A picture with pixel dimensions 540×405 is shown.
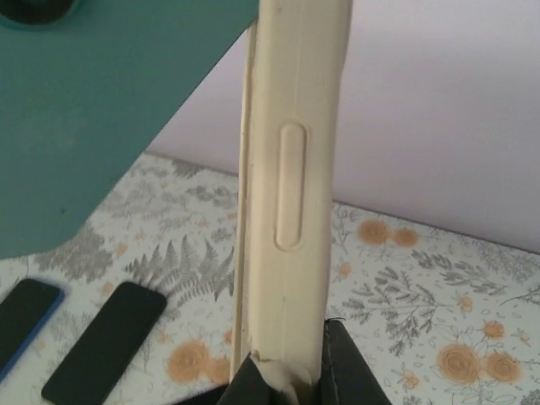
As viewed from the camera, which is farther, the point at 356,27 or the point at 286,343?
the point at 356,27

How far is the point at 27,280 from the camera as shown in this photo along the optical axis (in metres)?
0.541

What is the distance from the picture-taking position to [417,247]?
49.0 cm

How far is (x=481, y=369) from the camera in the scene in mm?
388

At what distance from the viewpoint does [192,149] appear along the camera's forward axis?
63.8 cm

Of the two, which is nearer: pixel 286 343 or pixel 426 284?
pixel 286 343

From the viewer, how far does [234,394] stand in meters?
0.062

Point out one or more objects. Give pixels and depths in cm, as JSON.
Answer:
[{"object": "case", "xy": [294, 159], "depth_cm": 5.2}]

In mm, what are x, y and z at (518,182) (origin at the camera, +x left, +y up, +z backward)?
(-256, 20, -405)

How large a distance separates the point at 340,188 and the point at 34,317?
40.5cm

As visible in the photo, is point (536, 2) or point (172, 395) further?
point (172, 395)

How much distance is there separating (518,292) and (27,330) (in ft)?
1.836

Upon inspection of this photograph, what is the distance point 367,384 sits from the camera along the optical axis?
0.205 ft

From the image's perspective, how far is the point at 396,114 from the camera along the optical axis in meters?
0.415

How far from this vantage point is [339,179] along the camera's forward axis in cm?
53.0

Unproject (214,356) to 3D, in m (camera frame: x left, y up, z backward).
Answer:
(0.058, -0.165, -0.444)

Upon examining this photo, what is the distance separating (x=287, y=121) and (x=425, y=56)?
0.352 meters

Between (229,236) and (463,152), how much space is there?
30.3 cm
